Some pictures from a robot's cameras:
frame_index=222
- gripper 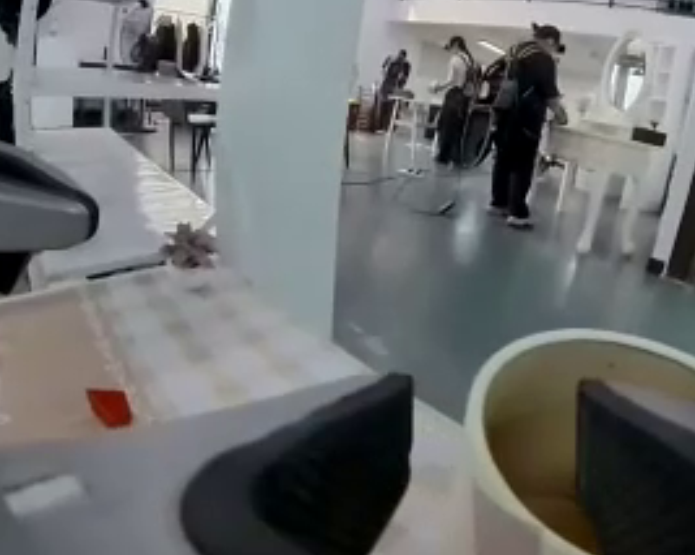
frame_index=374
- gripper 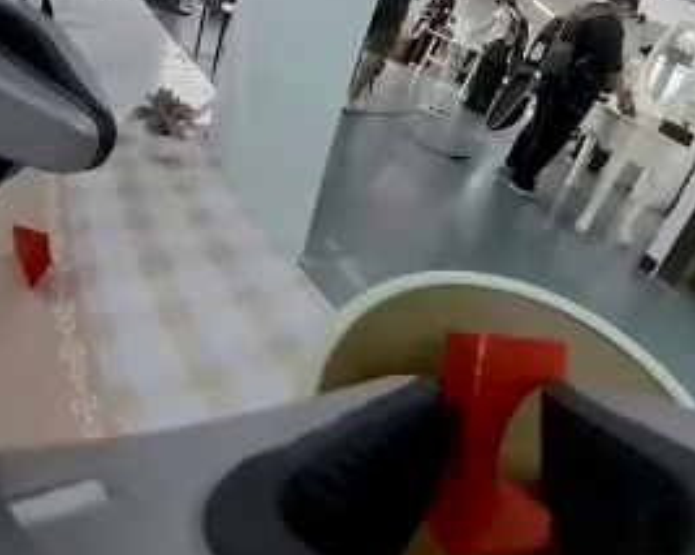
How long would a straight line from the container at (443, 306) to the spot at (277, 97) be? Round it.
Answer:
3 feet
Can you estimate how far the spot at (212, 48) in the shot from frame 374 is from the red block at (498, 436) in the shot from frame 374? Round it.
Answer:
12 feet
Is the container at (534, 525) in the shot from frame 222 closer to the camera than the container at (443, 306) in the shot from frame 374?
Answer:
Yes
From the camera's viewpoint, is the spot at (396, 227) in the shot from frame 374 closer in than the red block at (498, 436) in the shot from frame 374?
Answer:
No
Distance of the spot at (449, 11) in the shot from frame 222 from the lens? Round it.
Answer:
18 feet
